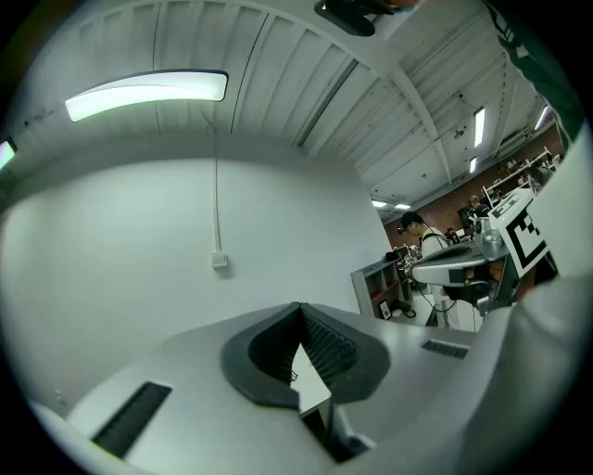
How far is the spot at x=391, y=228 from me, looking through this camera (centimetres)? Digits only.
479.1

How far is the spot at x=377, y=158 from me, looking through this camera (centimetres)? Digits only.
195.0

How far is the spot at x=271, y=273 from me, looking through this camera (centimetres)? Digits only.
86.4

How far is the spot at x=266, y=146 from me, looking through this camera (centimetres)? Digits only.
124.4

